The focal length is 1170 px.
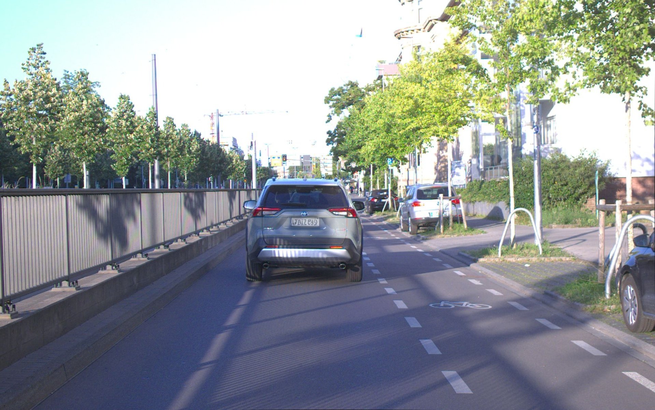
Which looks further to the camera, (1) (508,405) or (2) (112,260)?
(2) (112,260)

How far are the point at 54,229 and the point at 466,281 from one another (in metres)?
9.73

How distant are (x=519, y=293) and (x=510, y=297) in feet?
2.14

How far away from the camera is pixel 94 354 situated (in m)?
9.86

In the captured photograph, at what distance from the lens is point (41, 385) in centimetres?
810

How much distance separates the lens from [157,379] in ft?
30.3

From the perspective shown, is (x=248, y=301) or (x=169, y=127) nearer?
(x=248, y=301)

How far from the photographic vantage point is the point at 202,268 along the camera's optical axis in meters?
19.0

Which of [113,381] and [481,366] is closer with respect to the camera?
[113,381]

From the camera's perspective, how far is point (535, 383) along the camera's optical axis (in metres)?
9.25

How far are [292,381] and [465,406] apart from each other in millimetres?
1573

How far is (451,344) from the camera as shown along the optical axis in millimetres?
11466

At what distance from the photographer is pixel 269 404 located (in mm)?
8193

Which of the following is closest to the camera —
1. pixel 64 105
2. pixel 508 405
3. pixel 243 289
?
pixel 508 405

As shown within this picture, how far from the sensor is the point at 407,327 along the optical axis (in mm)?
12734

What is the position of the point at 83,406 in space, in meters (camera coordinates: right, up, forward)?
(-1.67, -1.41, 8.10)

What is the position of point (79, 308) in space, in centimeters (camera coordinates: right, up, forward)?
(-232, -101, 1103)

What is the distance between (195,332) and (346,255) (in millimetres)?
5461

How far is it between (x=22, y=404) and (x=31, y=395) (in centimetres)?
29

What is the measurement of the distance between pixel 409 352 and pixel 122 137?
1570 inches

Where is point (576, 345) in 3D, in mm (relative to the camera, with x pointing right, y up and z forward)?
(2438, -1399, 11357)

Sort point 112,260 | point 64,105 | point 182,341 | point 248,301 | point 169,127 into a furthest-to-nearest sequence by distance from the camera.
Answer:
point 169,127 → point 64,105 → point 248,301 → point 112,260 → point 182,341

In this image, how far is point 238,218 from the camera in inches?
1322
